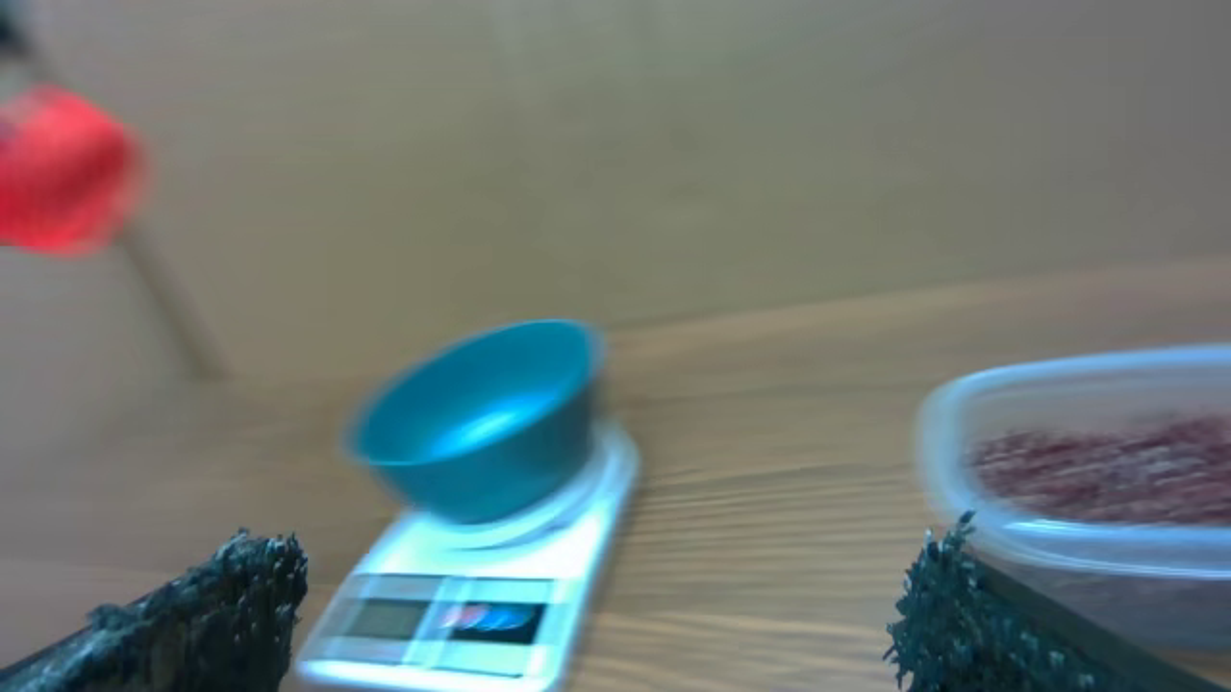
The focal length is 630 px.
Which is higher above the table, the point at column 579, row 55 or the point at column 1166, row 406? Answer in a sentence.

Of the point at column 579, row 55 and the point at column 1166, row 406, the point at column 579, row 55 is higher.

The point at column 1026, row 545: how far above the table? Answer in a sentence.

The point at column 1026, row 545 is 2.6 in above the table.

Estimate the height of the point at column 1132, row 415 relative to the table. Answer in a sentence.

Measured up from the table, the point at column 1132, row 415 is at 1.9 in.

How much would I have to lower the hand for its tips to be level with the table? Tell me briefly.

The tool tip's height over the table is 7.5 in.

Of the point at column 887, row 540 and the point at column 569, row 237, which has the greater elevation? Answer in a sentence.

The one that's higher is the point at column 569, row 237.

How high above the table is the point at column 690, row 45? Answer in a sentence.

The point at column 690, row 45 is 10.0 in above the table.

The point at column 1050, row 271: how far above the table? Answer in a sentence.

Measured up from the table, the point at column 1050, row 271 is at 0.0 in.

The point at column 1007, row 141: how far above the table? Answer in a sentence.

The point at column 1007, row 141 is 4.4 in above the table.

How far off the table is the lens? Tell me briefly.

The lens's height over the table is 10.2 in.

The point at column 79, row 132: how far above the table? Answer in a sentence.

Relative to the table, the height of the point at column 79, row 132 is 11.8 in.

